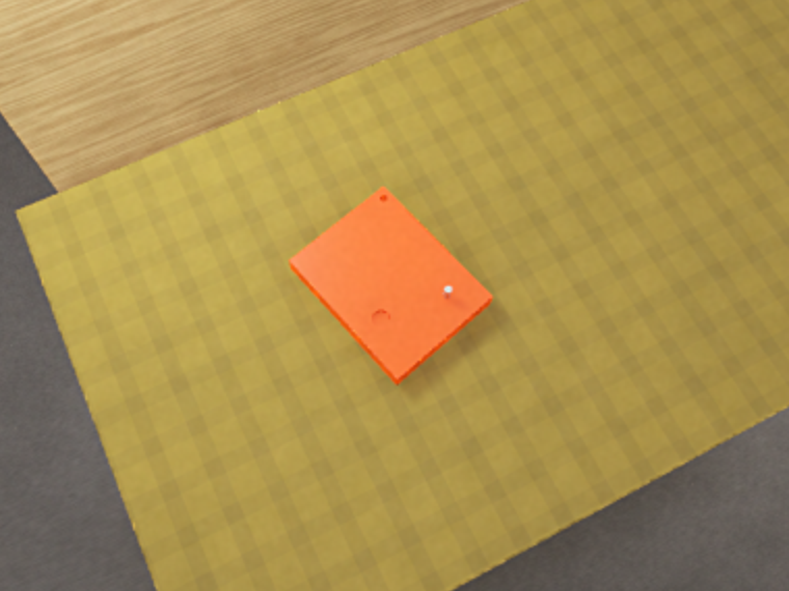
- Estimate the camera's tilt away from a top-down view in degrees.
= 20
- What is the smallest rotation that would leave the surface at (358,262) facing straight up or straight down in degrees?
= 0
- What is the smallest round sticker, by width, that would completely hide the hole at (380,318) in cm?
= 1.7
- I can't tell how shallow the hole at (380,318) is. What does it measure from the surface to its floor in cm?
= 0.5
